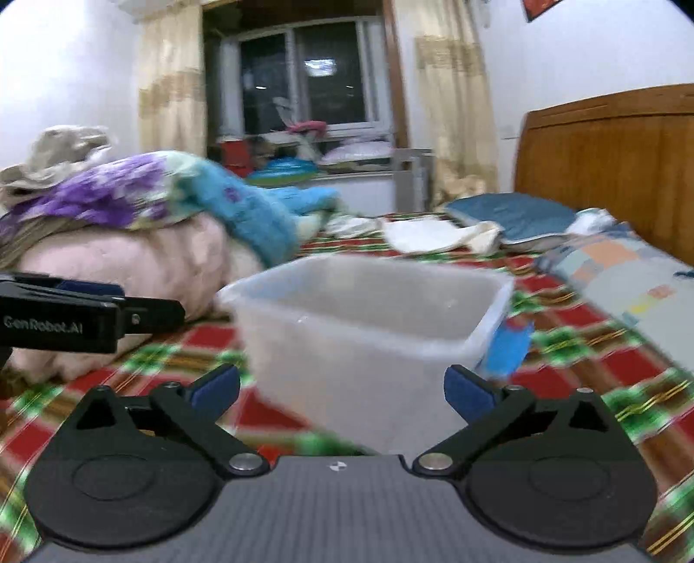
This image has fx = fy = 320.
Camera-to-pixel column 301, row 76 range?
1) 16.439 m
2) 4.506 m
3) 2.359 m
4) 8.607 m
3) 2.359 m
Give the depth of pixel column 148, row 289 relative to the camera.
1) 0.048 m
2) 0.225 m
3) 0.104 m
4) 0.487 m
4) 0.487 m
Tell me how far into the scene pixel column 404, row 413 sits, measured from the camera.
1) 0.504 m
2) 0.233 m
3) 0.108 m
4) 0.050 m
2) 0.233 m
